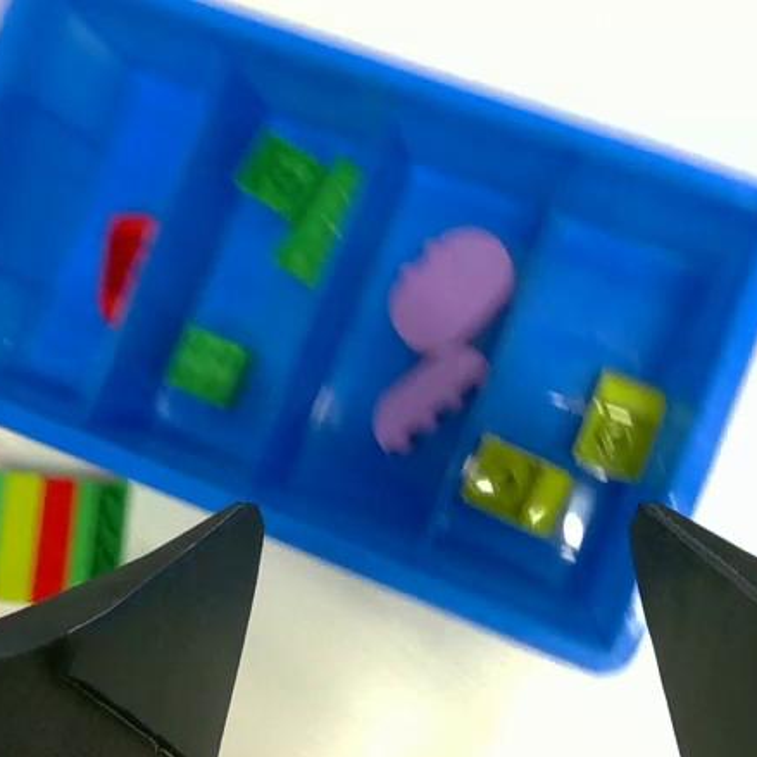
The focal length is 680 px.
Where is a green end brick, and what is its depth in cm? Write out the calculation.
Location: (209, 362)
Edges: (176, 351), (242, 382)
Span in pixels = sqrt((242 - 176)**2 + (382 - 351)**2) = 73 px
Physical span ~ 3.6 cm
Distance = focal length * physical span / span in pixels = 680 * 3.6 / 73 = 33.5 cm
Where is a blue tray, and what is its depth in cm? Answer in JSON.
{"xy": [109, 107], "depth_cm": 35.5}
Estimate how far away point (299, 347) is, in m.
0.296
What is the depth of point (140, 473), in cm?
27.2
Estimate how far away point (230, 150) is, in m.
0.331
